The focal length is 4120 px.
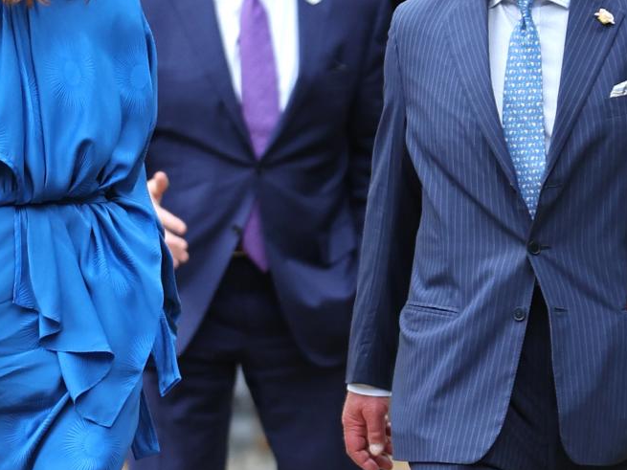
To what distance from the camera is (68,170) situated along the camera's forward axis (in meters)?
7.96

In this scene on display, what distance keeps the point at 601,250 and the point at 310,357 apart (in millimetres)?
2343

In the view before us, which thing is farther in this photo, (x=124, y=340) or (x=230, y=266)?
(x=230, y=266)

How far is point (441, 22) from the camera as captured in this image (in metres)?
7.95

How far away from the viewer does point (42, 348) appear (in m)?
7.91

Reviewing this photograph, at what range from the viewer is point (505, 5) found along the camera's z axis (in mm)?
7910

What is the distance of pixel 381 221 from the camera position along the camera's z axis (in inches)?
318

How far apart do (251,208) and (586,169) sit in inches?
93.2

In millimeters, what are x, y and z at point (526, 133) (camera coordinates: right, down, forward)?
(397, -190, 7694)

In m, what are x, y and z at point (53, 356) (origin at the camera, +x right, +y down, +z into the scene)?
(-0.50, 0.23, 7.91)

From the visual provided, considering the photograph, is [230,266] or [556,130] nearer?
[556,130]

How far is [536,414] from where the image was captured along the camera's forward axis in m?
7.71

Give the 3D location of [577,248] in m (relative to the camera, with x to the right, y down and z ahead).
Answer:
(0.49, 0.02, 7.66)

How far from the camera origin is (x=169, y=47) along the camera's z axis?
10054 mm

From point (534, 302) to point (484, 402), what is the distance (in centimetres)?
23

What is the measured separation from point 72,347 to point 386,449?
31.6 inches

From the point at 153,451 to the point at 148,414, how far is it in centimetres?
9

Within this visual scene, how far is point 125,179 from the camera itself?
8.29 metres

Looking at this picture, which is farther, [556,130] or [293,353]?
[293,353]

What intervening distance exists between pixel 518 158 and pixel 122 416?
96cm

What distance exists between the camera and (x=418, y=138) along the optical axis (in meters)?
7.89
